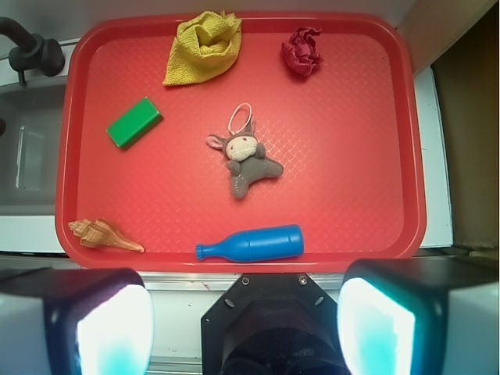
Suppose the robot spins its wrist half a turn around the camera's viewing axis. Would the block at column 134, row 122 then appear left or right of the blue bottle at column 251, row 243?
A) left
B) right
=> B)
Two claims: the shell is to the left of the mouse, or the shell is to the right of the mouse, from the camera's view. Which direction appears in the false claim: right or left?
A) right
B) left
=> A)
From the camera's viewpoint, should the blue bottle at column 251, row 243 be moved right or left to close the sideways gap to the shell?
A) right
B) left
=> B)
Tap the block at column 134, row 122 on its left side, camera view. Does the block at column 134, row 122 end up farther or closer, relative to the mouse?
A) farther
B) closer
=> B)
